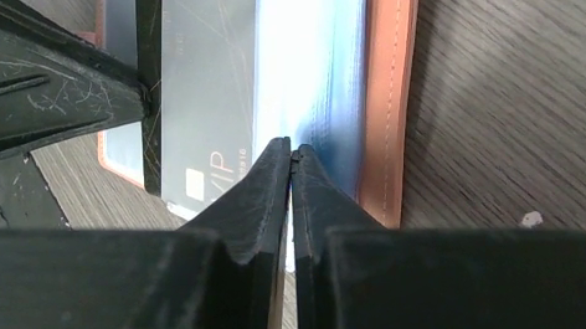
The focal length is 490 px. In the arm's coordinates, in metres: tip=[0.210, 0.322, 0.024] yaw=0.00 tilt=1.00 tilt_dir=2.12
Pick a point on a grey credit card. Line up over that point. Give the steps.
Grey credit card: at (195, 21)
Spot straight below the gripper: (309, 150)
Offset right in the picture: about -0.037 m
Offset up in the picture: about 0.041 m
Picture right, in the arm's axes = (cos(yaw), sin(yaw)) = (cos(0.00), sin(0.00)) = (1.000, 0.000)
Picture up, in the arm's axes = (-sin(yaw), cos(yaw)) = (0.000, 1.000)
Move = offset right * picture right + offset up * picture up = -0.037 * (1.000, 0.000) + 0.041 * (0.000, 1.000) = (-0.037, 0.041) m
Goal = tip + move = (0.210, 0.322) + (-0.037, 0.041) = (0.173, 0.363) m
Distance to move = sqrt((-0.037)^2 + 0.041^2) = 0.055 m
Lined up already (within 0.02 m)? 0.055 >= 0.02, so no
